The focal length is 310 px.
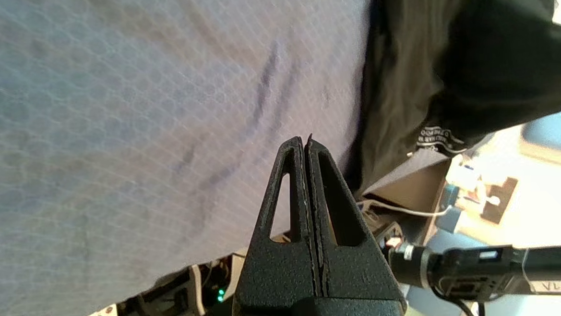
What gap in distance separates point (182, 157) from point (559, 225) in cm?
169.7

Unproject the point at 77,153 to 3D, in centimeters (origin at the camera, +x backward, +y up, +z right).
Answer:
(-13.1, 0.2, -8.7)

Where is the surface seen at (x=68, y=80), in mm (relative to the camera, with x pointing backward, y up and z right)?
(-120, 30, -84)

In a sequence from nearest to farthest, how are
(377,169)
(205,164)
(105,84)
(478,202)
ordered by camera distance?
(105,84) → (205,164) → (377,169) → (478,202)

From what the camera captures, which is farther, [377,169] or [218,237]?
[377,169]

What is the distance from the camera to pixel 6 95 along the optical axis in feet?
0.352

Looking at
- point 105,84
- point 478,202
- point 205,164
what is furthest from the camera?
point 478,202

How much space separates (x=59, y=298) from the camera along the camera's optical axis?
160 millimetres

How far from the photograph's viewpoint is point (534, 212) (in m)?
1.352

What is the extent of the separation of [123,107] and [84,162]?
2.9 cm

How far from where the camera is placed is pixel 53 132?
0.122 m

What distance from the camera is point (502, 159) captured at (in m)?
1.367

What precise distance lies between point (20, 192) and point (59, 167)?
0.053 ft

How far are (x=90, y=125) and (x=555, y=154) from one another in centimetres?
164.1

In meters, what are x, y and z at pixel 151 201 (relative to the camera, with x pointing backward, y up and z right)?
(-0.173, -0.024, -0.073)

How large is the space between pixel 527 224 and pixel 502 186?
19.7 cm

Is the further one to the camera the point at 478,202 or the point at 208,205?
the point at 478,202

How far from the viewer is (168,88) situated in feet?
0.509

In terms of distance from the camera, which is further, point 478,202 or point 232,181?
point 478,202

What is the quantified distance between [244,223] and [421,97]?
26.6 centimetres

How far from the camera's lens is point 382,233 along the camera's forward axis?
661 mm

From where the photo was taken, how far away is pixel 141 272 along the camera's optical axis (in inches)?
7.83

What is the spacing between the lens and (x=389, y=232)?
0.676 meters
